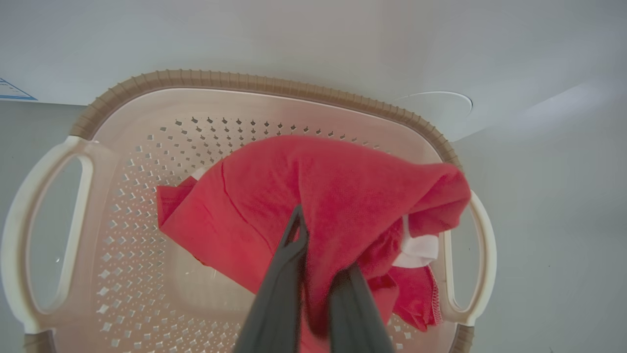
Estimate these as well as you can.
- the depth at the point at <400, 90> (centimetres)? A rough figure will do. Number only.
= 20
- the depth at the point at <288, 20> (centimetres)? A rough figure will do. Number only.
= 13
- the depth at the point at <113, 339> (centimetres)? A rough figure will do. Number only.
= 18
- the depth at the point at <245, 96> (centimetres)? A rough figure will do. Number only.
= 17
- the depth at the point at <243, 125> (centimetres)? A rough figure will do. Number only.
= 19
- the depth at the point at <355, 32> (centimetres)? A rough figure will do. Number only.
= 14
